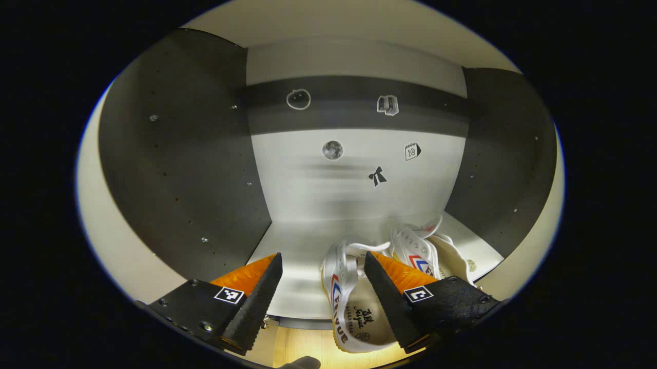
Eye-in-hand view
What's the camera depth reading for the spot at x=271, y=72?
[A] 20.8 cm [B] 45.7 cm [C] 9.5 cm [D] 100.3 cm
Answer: A
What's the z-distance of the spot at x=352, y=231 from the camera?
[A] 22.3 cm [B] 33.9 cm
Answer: B
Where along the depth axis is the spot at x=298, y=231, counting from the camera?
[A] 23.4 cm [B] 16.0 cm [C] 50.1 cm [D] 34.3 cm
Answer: D
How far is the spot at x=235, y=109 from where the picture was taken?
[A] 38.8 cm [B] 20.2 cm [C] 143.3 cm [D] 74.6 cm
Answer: B
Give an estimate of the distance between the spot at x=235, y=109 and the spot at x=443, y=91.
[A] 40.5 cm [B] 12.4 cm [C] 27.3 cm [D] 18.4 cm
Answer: A
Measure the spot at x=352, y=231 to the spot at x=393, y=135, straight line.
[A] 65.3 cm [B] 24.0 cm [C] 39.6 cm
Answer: B
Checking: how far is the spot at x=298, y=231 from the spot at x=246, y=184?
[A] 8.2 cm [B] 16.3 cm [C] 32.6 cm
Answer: B
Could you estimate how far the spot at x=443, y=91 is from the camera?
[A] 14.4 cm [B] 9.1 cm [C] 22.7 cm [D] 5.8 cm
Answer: C
